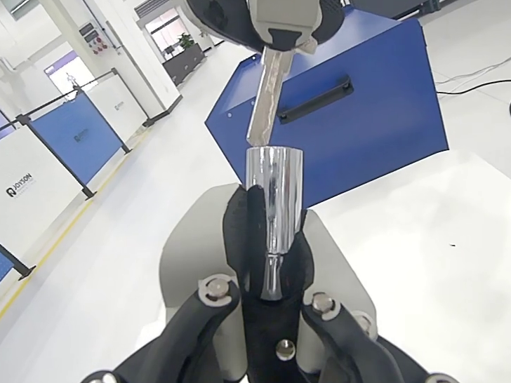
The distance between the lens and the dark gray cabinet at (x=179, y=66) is 288.1 inches.
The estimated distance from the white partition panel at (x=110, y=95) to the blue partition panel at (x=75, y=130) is 53.6 inches.
